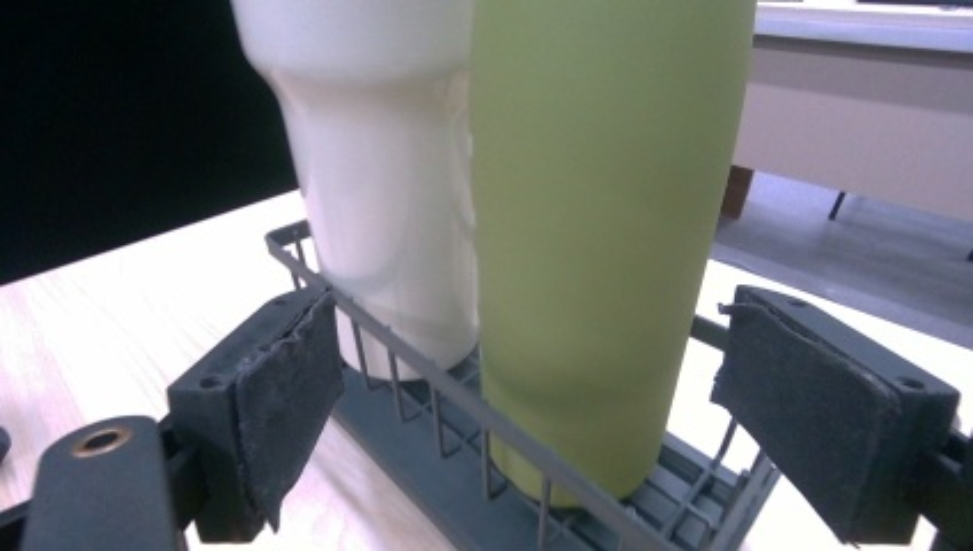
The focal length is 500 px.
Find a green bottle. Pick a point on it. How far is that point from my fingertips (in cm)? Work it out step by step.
Where the fingertips would meet: at (525, 304), depth ≈ 11.2 cm
Green bottle: at (602, 230), depth ≈ 11.7 cm
Ahead = object depth - fingertip depth = 11.7 - 11.2 = 0.5 cm
Right of the fingertips ≈ 1.8 cm
Down from the fingertips ≈ -1.7 cm
Total distance = √(ahead² + right² + down²) = √(0.5² + 1.8² + (-1.7)²) = 2.5 cm
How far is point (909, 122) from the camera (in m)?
1.17
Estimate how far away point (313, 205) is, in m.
0.20
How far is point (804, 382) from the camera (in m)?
0.08
